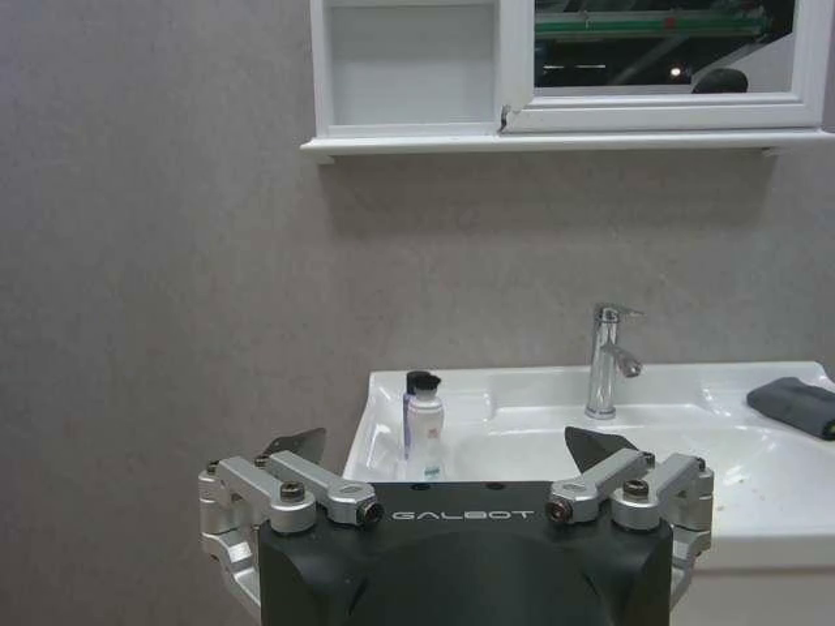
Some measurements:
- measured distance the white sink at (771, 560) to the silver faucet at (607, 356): 39.4 cm
